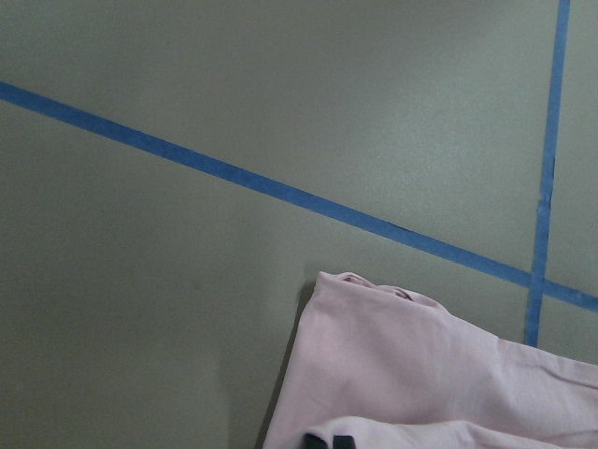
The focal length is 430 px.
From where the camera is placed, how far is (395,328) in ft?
0.776

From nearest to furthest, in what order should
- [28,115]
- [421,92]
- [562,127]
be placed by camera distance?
[28,115] < [421,92] < [562,127]

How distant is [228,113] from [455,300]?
17.5cm

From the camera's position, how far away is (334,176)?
263mm

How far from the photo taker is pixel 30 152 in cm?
22.9

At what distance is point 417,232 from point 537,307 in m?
0.090

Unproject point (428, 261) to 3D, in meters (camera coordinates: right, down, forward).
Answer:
(0.077, 0.021, 0.261)

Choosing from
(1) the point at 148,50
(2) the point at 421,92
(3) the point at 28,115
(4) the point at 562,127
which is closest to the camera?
(3) the point at 28,115

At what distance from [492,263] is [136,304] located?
21.0cm

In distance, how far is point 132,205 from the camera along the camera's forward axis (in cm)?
23.2

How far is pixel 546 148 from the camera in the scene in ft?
0.998

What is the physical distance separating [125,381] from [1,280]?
0.078 m

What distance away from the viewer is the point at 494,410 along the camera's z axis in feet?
0.778

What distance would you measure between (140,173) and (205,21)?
0.358 ft

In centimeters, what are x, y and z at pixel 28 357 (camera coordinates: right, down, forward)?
(-12.8, 6.2, 20.4)

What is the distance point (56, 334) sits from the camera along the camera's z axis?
0.209m

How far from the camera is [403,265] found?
0.257 metres

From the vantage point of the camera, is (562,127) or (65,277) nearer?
(65,277)

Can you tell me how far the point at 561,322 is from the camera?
0.890 ft

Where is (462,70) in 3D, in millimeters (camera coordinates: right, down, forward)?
(115, -110, 305)

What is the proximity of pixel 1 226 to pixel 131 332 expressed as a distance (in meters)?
0.084

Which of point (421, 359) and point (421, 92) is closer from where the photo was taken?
point (421, 359)

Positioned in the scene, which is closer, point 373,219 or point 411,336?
point 411,336
